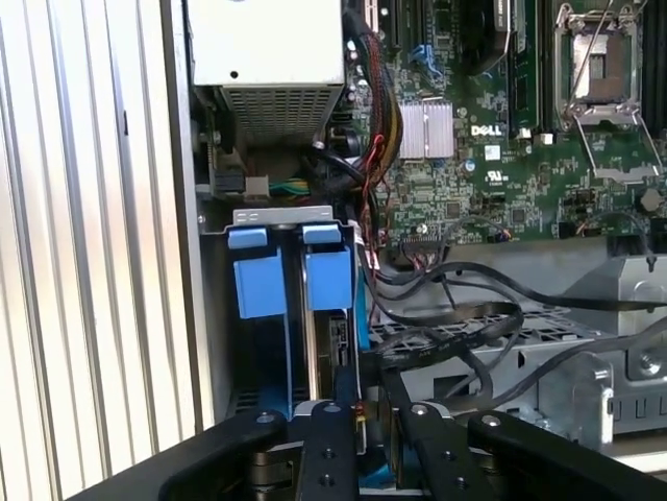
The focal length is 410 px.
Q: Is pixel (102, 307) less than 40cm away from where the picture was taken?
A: Yes.
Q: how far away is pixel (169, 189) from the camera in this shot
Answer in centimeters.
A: 31.6cm.
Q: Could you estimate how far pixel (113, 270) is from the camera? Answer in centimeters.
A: 31.6cm.
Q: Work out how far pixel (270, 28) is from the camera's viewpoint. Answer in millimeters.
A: 167mm.
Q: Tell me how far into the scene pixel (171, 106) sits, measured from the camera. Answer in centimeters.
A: 16.4cm.
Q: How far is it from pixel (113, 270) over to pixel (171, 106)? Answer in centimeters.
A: 19.8cm.
